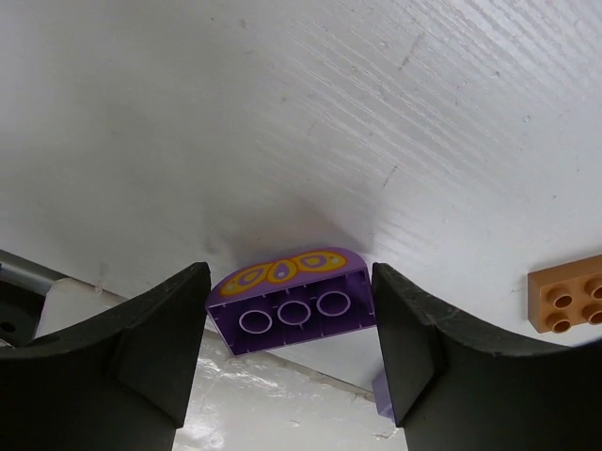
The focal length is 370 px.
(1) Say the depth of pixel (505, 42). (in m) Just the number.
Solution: 0.117
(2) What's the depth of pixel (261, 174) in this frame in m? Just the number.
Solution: 0.138
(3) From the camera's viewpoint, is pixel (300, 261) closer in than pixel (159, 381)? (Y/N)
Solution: N
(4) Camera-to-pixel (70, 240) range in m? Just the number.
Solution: 0.150
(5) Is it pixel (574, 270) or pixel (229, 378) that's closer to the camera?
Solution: pixel (574, 270)
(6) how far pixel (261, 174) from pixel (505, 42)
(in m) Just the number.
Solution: 0.092
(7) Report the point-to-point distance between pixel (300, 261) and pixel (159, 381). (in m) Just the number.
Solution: 0.069
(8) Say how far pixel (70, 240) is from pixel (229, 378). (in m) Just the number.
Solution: 0.104
